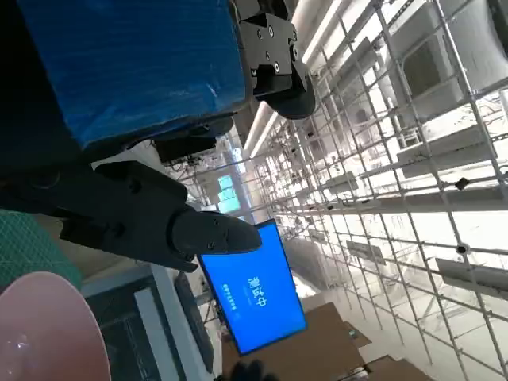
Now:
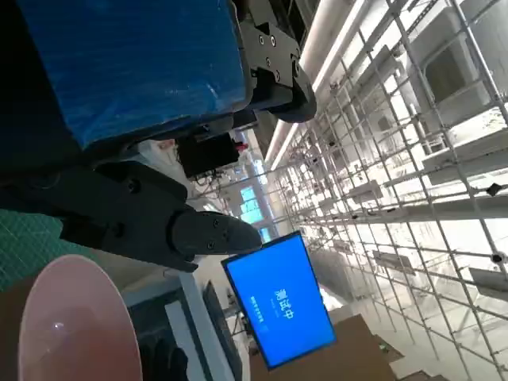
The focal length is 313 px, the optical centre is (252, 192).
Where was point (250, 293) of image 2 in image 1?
[223, 281]
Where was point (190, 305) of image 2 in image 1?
[161, 294]
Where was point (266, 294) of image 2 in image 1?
[239, 282]
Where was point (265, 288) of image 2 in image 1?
[239, 277]
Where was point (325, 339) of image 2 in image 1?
[296, 326]
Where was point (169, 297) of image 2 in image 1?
[139, 284]
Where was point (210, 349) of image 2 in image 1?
[181, 337]
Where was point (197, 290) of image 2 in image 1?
[168, 278]
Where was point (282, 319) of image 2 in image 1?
[254, 307]
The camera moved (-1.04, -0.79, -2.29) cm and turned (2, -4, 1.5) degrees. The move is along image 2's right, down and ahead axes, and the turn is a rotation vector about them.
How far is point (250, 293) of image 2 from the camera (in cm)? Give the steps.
Match in image 1: (223, 281)
Lens distortion: small
Corrected for the turn = (223, 281) rotated by (-2, 4, -1.5) degrees = (247, 293)
Parallax in x = 247 - 250 = -3 px, too small to triangulate
Depth by eye ≈ 121.4 cm
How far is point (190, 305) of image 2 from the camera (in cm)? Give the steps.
Match in image 1: (161, 294)
Lens distortion: small
Corrected for the turn = (161, 294) rotated by (-2, 4, -1.5) degrees = (186, 306)
Parallax in x = 186 - 190 = -4 px, too small to triangulate
Depth by eye ≈ 106.9 cm
